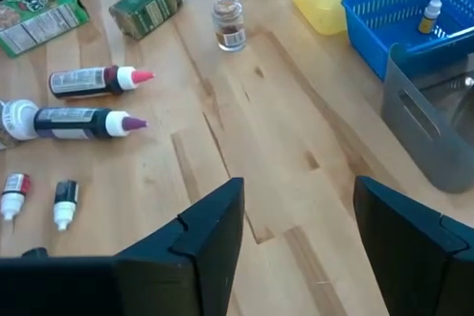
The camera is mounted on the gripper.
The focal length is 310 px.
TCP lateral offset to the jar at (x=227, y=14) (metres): left: 0.07
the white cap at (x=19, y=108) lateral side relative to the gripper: left
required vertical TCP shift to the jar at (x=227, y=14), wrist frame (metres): up: 0.06
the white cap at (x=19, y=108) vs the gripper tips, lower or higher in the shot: higher
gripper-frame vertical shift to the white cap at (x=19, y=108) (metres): down: 0.03
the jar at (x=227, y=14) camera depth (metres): 0.39
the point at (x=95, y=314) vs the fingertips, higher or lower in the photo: lower
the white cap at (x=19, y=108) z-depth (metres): 0.34
